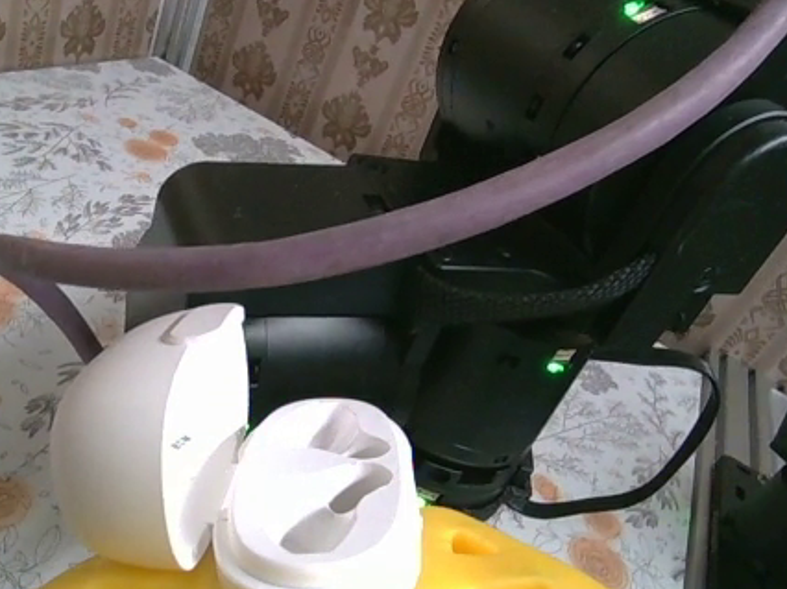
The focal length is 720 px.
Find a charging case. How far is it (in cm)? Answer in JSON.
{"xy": [159, 471], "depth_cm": 6.4}
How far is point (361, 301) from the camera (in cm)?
15.9
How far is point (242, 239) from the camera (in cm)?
14.1
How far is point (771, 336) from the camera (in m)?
0.712
